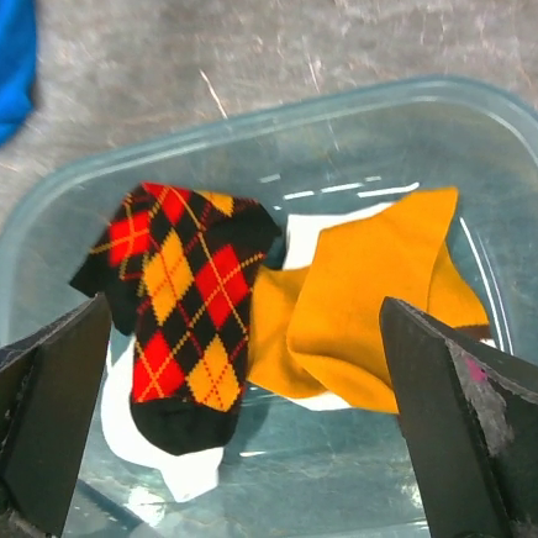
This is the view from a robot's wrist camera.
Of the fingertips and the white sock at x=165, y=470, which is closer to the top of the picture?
The fingertips.
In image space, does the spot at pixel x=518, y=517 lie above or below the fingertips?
Below.
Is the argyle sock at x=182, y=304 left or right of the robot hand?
Left.
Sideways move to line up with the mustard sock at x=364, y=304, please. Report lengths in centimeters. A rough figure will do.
7 centimeters to the right.
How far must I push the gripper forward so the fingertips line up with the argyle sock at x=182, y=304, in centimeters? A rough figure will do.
9 centimeters.
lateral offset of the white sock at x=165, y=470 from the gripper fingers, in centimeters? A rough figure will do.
5 centimeters to the left.
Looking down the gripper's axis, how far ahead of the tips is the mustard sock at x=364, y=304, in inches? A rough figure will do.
3 inches.
